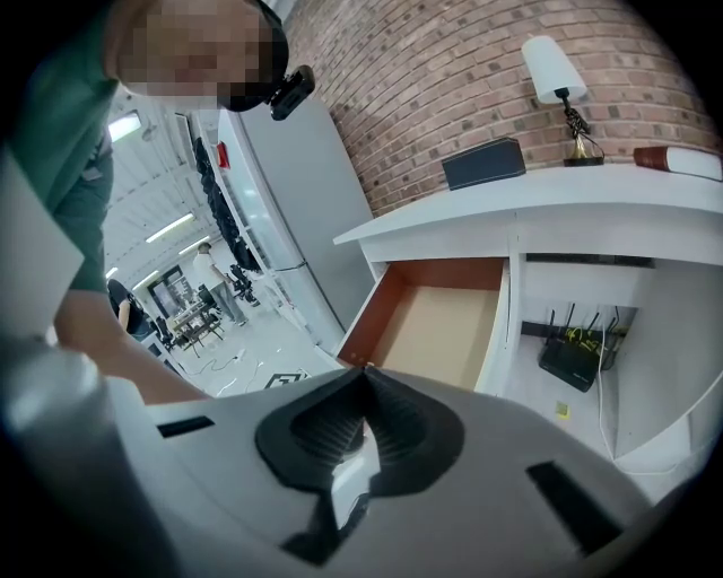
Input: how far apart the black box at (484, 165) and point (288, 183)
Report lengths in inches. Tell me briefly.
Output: About 27.4 inches apart.
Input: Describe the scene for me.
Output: A white desk stands against a brick wall with a lamp, a dark box and a book on top, and its drawer is pulled open and looks empty. A black device with several antennas sits in the compartment on the right. On the left, a person in a green top leans in close, with a tall pale cabinet or fridge and a bright workspace with other people behind.
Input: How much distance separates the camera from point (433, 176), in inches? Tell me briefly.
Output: Its depth is about 25.9 inches.
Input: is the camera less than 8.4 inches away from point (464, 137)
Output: no
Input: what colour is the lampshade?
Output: The lampshade is white.
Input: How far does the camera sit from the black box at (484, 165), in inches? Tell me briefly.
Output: Its depth is about 12.6 inches.
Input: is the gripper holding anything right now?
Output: Nothing visible in its grip
